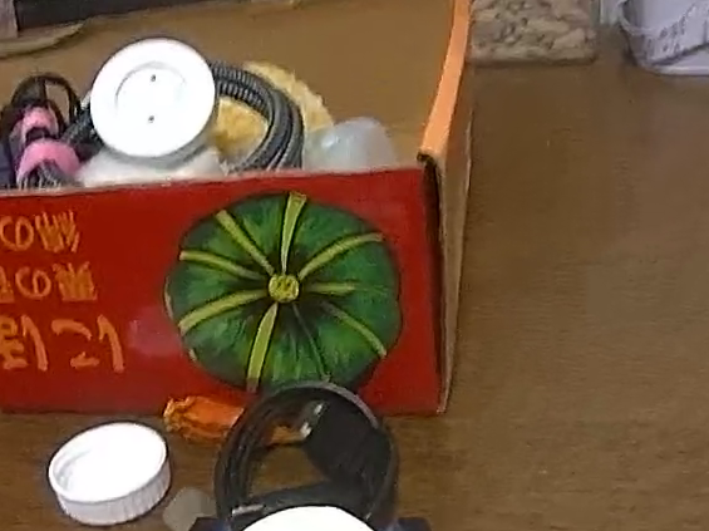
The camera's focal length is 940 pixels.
<question>20 mm of clearance, enough for the white bottle cap seen at 113,475?</question>
<answer>nope</answer>
